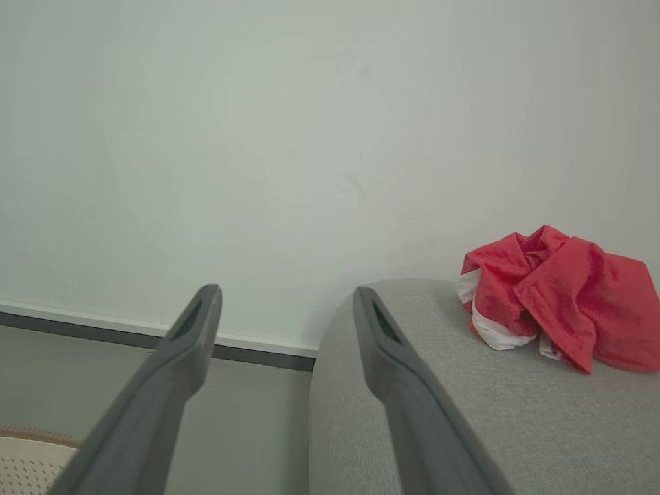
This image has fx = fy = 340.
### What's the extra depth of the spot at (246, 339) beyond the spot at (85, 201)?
13.9cm more distance.

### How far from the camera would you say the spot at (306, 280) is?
Maybe 65.6cm.

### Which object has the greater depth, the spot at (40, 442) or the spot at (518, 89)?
The spot at (518, 89).

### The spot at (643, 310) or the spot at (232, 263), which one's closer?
The spot at (643, 310) is in front.

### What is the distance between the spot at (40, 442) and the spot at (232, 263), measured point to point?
Roughly 39.1cm.

